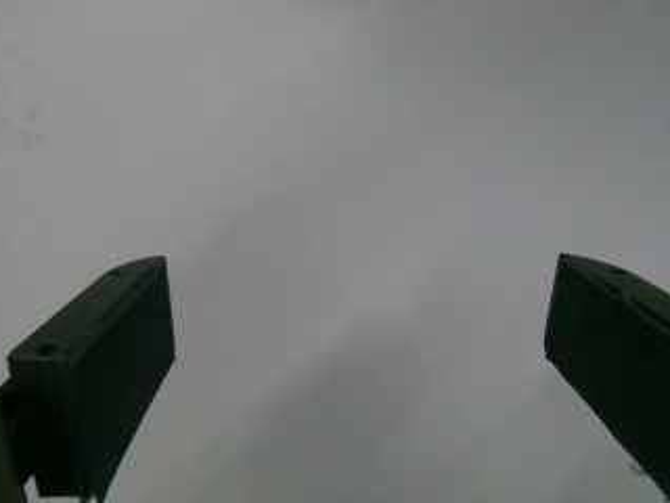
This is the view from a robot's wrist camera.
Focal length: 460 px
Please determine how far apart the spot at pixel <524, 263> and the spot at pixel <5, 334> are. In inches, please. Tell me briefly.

Close to 7.6 in.

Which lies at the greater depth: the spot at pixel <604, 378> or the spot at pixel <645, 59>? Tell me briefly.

Probably the spot at pixel <645, 59>.

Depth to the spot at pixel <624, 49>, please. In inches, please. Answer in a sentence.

The spot at pixel <624, 49> sits about 7.4 in away.

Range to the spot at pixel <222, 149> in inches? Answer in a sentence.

The camera is 7.7 in from the spot at pixel <222, 149>.

